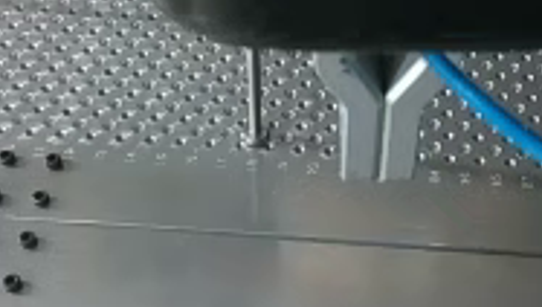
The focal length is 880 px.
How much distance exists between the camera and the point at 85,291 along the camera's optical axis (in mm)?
522

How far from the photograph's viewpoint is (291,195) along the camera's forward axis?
22.22 inches

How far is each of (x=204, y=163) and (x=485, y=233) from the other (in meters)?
0.18

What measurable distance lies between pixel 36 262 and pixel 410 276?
0.728 feet

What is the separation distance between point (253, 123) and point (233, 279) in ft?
0.36

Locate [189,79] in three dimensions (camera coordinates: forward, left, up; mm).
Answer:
(629, 58, 53)

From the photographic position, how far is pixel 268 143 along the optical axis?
23.26 inches

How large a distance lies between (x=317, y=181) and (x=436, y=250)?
0.09 metres

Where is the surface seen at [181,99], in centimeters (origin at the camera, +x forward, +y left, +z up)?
(61.6, 6.3, 3.8)

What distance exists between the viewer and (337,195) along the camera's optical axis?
1.850ft

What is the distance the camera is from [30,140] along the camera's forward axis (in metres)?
0.59

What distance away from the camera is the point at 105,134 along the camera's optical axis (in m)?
0.60

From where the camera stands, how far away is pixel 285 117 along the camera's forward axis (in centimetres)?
60.6

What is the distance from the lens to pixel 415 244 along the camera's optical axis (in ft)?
1.77

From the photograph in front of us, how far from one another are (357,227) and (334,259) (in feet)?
0.09

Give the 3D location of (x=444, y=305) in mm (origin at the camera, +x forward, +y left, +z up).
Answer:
(513, -101, -88)

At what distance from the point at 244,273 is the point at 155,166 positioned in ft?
0.33

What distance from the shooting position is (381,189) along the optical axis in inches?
22.23
